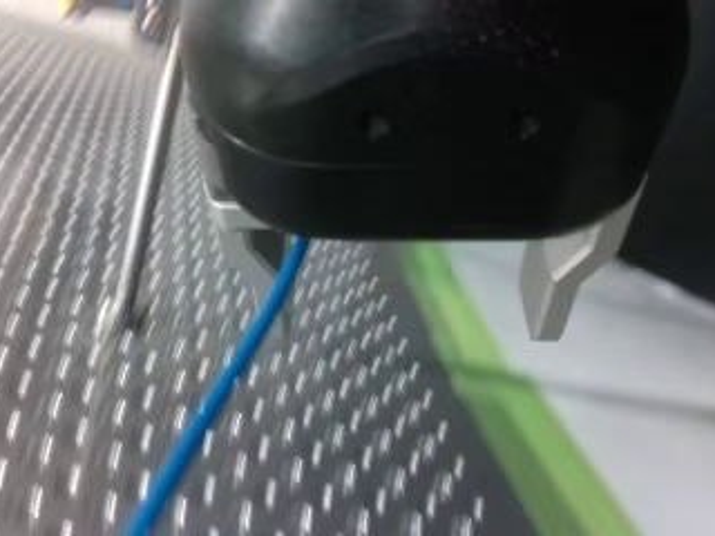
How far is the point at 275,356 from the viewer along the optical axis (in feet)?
0.954

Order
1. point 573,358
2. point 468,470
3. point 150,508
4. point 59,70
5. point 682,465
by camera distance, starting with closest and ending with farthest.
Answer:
point 150,508
point 468,470
point 682,465
point 573,358
point 59,70

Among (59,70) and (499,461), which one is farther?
(59,70)

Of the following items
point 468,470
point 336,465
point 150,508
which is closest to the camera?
point 150,508

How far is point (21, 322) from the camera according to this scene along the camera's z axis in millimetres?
254

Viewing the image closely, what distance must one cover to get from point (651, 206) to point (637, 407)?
1.144 ft

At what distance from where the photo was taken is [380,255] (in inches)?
16.82

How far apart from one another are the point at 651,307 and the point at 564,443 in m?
0.273

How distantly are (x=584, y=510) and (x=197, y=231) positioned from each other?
0.235m

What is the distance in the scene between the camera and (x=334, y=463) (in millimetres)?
244

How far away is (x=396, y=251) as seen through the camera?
1.457 feet

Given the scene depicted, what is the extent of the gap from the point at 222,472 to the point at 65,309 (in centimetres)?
10.0

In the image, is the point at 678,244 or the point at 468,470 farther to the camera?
the point at 678,244

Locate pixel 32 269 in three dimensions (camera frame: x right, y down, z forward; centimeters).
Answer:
(-13.7, 0.1, 28.7)

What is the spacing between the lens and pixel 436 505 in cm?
24.3

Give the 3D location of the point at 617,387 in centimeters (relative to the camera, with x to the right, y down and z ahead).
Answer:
(14.6, 6.7, 38.0)

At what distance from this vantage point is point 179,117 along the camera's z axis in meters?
0.535

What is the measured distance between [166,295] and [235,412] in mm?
78

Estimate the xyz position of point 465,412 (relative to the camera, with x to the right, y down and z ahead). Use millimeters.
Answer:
(49, 65, 303)

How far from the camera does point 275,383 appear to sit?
275 mm

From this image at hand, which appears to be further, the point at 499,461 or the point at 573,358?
the point at 573,358

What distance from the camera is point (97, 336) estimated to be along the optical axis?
0.262 meters

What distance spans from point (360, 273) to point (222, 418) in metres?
0.167
